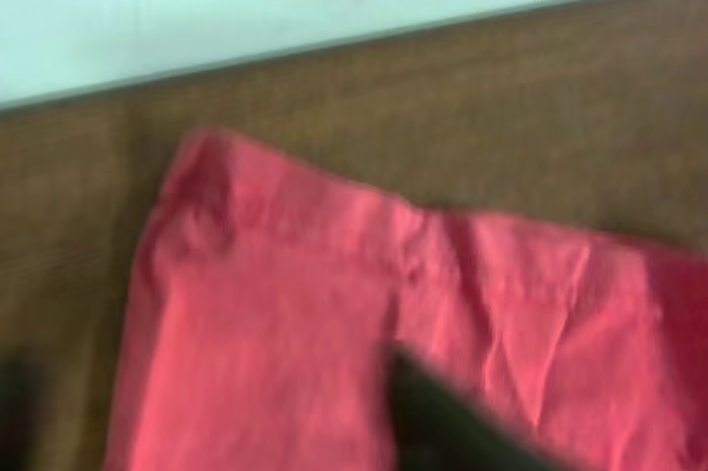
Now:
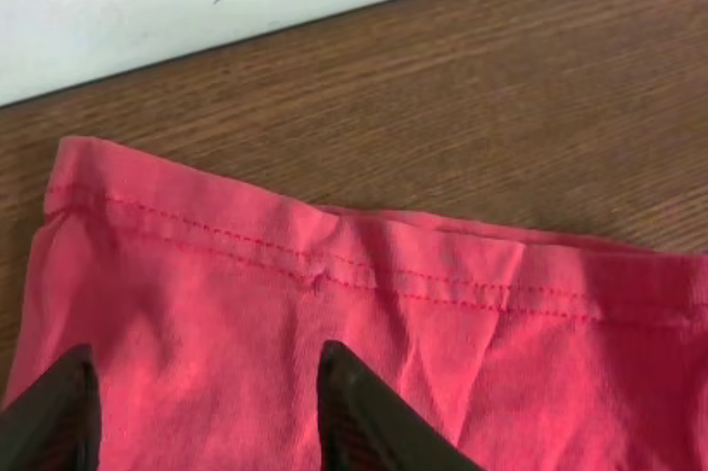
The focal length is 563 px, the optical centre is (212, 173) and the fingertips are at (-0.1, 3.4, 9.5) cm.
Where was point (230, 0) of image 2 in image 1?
[369, 2]
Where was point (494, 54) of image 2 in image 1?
[591, 74]
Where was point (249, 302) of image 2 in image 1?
[353, 292]
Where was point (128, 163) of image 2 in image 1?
[254, 157]
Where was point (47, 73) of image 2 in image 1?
[193, 53]
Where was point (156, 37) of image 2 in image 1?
[296, 29]
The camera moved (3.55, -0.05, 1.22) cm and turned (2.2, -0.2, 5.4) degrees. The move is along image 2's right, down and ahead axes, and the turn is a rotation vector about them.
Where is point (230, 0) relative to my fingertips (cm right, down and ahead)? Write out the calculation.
In image 1: (369, 2)
Lens distortion: small
Corrected for the turn = (369, 2) rotated by (-2.2, 0.2, -5.4) degrees = (354, 11)
Parallax in x = 354 - 230 = 124 px
Pixels from centre = 354 - 212 = 142 px
Depth = (focal length * move right - pixels from centre * move ahead) / parallax = (563 * 3.55 - 142 * 1.22) / 124 = (1998.65 - 173.24) / 124 = 1825.41 / 124 = 14.7 cm
Right of the camera = (x - centre x) * depth / focal length = (230 - 212) * 14.7 / 563 = 0.5 cm
Down from the camera = (y - centre y) * depth / focal length = (0 - 173) * 14.7 / 563 = -4.5 cm
From the fingertips = (right, down, depth) - fingertips = (0.5, -4.5, 14.7) - (-0.1, 3.4, 9.5) = (0.6, -7.9, 5.2) cm
Would the fingertips close on that exact spot? no
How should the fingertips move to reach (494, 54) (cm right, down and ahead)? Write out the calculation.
In image 1: (591, 74)
Lens distortion: small
Corrected for the turn = (591, 74) rotated by (-2.2, 0.2, -5.4) degrees = (581, 61)
Parallax in x = 581 - 494 = 87 px
Pixels from centre = 581 - 212 = 369 px
Depth = (focal length * move right - pixels from centre * move ahead) / parallax = (563 * 3.55 - 369 * 1.22) / 87 = (1998.65 - 450.18) / 87 = 1548.47 / 87 = 17.8 cm
Right of the camera = (x - centre x) * depth / focal length = (494 - 212) * 17.8 / 563 = 8.9 cm
Down from the camera = (y - centre y) * depth / focal length = (54 - 173) * 17.8 / 563 = -3.8 cm
From the fingertips = (right, down, depth) - fingertips = (8.9, -3.8, 17.8) - (-0.1, 3.4, 9.5) = (9.0, -7.2, 8.3) cm
Would the fingertips close on that exact spot? no
